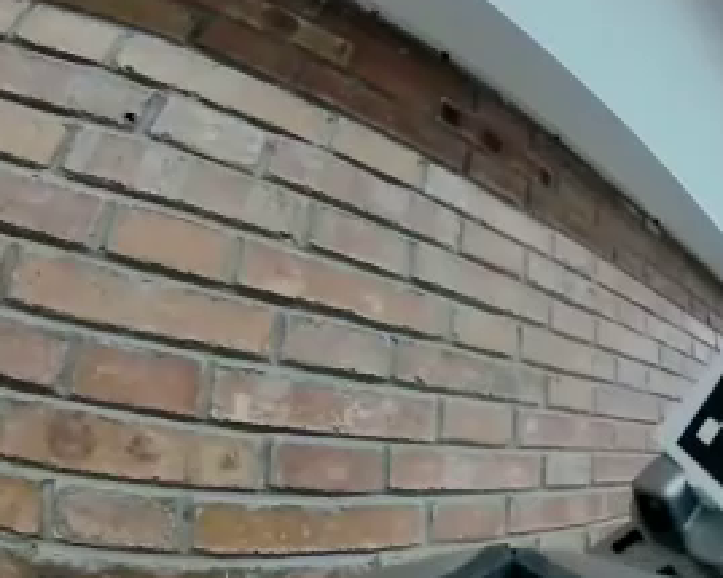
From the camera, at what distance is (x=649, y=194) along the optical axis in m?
0.653

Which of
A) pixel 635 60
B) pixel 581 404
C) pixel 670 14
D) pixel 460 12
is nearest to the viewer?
pixel 460 12

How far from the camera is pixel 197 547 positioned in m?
0.328

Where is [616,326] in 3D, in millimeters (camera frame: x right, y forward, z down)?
(461, 639, 61)

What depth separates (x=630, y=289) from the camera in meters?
0.682

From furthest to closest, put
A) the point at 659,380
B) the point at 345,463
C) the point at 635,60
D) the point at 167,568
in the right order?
the point at 659,380
the point at 635,60
the point at 345,463
the point at 167,568

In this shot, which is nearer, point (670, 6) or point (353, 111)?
point (353, 111)

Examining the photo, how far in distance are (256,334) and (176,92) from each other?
10.21 inches

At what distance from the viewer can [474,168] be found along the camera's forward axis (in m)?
0.563

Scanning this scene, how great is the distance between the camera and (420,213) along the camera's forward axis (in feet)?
1.664

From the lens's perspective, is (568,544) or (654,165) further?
(654,165)

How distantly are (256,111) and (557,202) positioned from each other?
18.70 inches

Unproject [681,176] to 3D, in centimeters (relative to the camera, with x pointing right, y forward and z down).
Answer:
(57.5, 60.0, -24.0)

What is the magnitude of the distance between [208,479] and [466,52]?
0.583m

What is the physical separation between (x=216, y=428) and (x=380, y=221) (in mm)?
277

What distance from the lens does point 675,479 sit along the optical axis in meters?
0.107

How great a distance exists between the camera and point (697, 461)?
10.2 centimetres

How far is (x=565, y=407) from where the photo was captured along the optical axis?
0.539 meters

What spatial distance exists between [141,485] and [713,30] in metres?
2.224

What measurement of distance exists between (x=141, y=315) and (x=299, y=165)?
0.217 metres

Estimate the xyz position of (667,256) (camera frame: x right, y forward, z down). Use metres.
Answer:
(0.712, 0.784, -0.101)

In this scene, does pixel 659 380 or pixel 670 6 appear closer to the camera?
pixel 659 380

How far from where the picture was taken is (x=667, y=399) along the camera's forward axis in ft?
2.219
